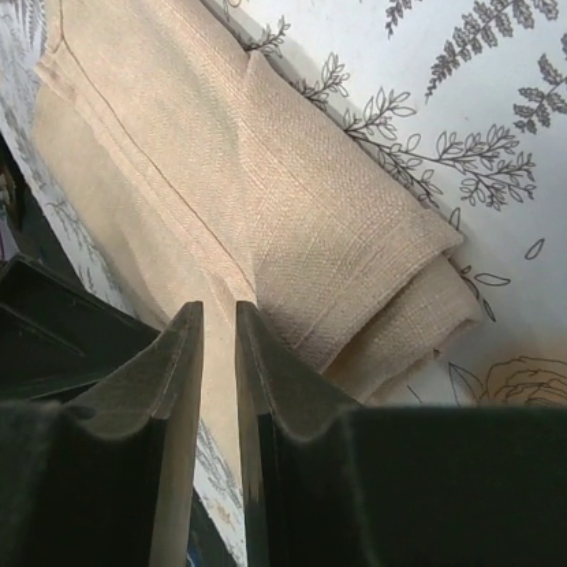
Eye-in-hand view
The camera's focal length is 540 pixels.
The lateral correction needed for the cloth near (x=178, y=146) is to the left.
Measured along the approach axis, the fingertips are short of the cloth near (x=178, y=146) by 3.1 in.
